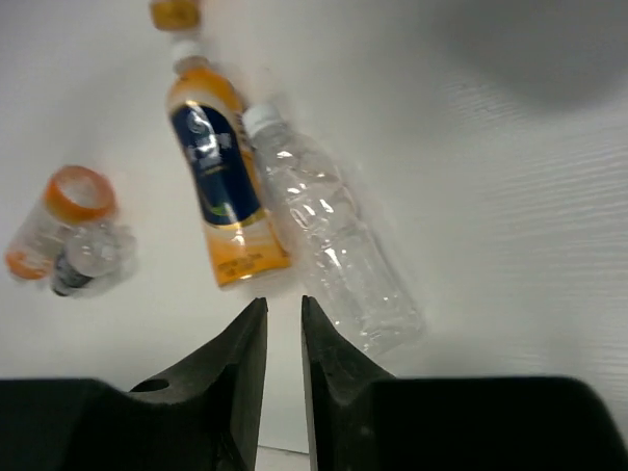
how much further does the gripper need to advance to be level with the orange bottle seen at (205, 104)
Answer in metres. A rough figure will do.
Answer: 0.22
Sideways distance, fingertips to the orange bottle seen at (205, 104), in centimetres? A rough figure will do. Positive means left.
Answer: 7
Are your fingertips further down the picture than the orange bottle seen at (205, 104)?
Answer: yes
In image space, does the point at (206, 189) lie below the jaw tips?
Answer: no
